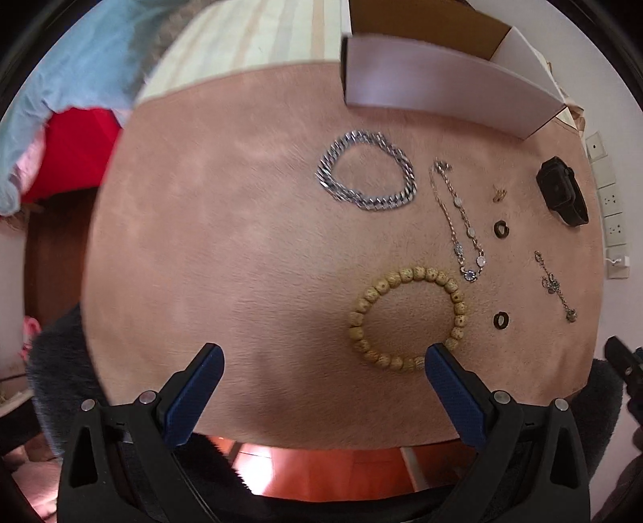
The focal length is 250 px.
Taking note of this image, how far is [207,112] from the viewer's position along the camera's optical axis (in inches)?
6.55

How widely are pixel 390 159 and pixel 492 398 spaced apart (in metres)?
0.156

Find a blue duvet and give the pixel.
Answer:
(68,68)

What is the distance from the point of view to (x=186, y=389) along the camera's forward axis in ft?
0.239

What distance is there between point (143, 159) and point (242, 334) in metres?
0.188

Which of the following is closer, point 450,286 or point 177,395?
point 177,395

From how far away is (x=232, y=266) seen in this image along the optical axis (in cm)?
15.9

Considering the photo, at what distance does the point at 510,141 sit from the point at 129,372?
0.406m

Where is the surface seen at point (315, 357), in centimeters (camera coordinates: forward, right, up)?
(15.3, -0.5, -5.5)

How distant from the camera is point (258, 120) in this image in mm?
163

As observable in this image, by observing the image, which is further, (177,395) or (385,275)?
(385,275)

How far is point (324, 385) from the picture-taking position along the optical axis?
0.152 metres

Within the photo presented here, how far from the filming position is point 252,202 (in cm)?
16.0

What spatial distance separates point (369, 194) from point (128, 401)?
0.280 m

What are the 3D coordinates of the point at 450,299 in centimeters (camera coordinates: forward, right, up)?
(15.1, 8.6, -1.8)

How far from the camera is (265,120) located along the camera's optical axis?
0.534 ft

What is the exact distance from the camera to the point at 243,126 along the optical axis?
0.164 meters

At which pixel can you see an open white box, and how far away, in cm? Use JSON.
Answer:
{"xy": [438, 77], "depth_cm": 11.3}

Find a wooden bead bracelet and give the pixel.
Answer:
[406, 318]

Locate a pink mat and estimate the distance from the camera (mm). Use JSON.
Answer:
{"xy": [225, 225], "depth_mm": 160}

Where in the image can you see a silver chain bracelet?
(368, 177)

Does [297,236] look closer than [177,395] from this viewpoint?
No

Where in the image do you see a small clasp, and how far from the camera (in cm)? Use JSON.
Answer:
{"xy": [499, 194], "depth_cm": 14.7}
